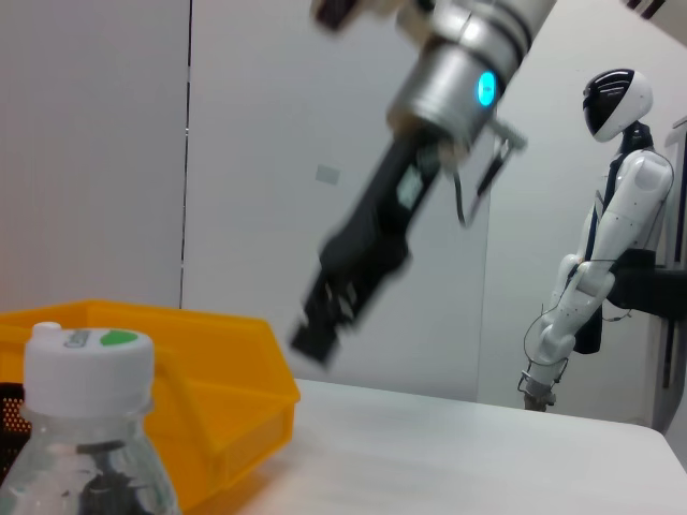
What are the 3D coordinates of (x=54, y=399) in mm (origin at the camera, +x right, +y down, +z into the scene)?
(-69, 34, 162)

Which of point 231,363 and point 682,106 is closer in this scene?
point 231,363

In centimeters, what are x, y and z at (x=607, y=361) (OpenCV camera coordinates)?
(101.5, 37.8, 247.3)

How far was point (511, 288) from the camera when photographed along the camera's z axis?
2.542m

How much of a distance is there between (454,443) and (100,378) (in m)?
0.524

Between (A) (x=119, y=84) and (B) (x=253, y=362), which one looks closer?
(B) (x=253, y=362)

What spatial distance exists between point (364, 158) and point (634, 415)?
209.0cm

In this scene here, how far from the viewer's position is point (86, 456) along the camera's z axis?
0.545ft

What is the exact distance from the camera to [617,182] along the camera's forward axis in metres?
1.833

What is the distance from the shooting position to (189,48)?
85.2 centimetres

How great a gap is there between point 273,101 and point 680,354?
62.75 inches

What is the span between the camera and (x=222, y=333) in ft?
1.817

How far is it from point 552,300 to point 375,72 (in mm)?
1477

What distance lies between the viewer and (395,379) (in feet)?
2.714

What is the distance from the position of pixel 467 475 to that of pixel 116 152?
59.4cm

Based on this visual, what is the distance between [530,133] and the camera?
2485 millimetres

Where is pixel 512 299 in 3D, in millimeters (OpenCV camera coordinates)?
(684, 153, 2544)

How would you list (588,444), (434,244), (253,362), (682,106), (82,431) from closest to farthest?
(82,431)
(253,362)
(588,444)
(434,244)
(682,106)

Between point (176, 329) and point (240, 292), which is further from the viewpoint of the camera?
point (240, 292)

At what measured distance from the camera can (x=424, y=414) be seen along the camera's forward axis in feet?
2.353

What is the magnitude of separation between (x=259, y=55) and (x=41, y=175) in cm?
33.5

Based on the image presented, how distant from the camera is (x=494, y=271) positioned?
255.4cm

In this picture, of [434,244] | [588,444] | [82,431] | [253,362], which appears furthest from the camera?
[434,244]
